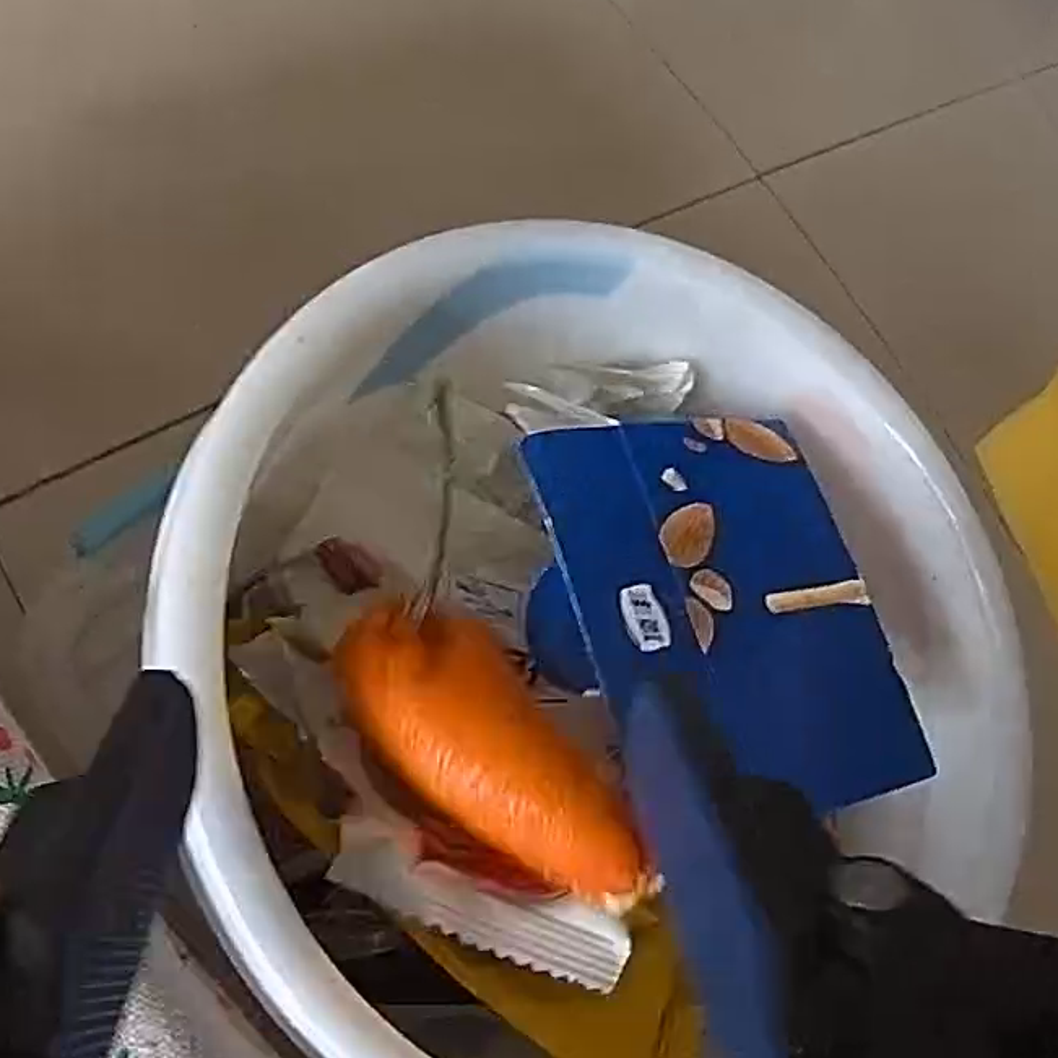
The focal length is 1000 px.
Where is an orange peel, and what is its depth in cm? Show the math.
Pixel: (485, 753)
Endpoints: (428, 812), (550, 715)
Size in the image = √((550 - 428)² + (812 - 715)²) = 156 px
Actual size ≈ 2.4 cm
Distance = focal length · actual size / size in the image = 1000 · 2.4 / 156 = 15.4 cm
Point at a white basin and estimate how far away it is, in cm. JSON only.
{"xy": [972, 582], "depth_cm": 20.6}
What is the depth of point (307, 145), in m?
0.590
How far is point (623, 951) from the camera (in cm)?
13.6
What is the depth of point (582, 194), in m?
0.648
